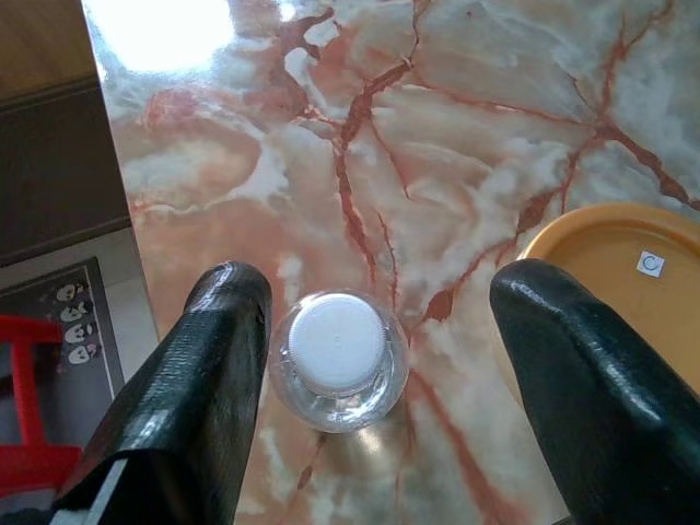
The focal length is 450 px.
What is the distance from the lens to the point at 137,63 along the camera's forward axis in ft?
1.112

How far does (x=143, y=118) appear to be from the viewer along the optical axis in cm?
32.0

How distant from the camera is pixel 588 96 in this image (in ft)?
1.097

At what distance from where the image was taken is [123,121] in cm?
31.9

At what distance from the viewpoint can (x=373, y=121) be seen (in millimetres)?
319

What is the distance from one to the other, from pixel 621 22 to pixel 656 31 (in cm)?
2.8

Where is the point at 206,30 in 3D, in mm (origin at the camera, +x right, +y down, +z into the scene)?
(-118, -185, 351)

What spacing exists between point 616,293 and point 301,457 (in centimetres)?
18.5

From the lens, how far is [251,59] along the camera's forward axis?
0.339 metres

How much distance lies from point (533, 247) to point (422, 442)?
0.119m

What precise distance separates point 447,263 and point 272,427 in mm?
142

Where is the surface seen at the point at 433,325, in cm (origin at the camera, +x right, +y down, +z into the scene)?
(4.7, 3.7, 26.5)

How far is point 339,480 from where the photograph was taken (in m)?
0.235

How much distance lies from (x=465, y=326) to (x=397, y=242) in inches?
2.63

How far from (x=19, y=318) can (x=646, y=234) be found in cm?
105.3

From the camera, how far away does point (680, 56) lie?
0.353m

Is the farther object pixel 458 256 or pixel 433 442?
pixel 458 256

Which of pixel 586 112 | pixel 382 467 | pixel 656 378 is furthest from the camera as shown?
pixel 586 112

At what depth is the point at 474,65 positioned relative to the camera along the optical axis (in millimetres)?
342

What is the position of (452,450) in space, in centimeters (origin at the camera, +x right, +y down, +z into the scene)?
(5.2, 10.1, 24.0)

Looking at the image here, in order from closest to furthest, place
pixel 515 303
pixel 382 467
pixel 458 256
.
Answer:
1. pixel 515 303
2. pixel 382 467
3. pixel 458 256

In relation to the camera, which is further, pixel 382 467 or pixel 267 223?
pixel 267 223
